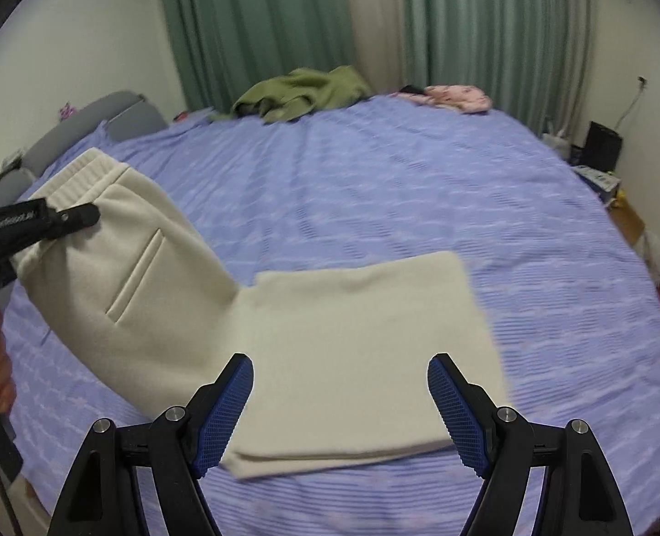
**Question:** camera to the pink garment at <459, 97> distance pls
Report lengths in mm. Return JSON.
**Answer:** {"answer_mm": 975}

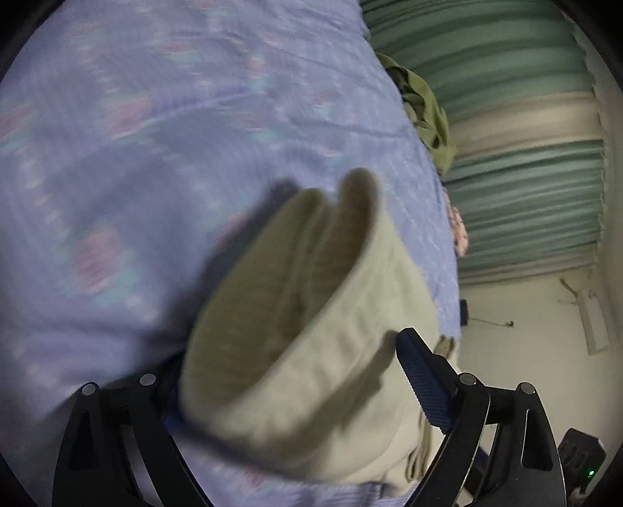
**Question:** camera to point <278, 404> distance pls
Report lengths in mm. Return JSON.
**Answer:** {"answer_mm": 67}

